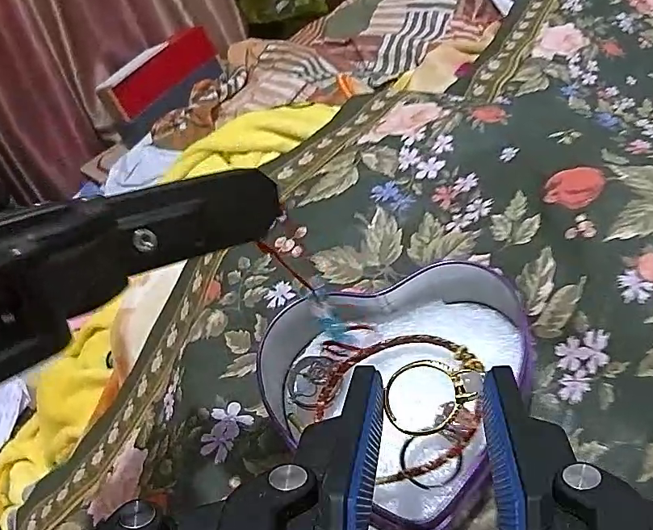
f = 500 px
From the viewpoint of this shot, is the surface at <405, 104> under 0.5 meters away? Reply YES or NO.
YES

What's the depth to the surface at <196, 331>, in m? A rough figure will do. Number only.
0.25

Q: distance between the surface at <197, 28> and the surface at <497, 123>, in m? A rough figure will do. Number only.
1.00

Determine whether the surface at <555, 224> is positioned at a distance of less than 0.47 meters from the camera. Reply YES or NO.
YES

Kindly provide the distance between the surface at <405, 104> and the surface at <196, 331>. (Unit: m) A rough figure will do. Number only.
0.20

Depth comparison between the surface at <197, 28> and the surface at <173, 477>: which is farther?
surface at <197, 28>

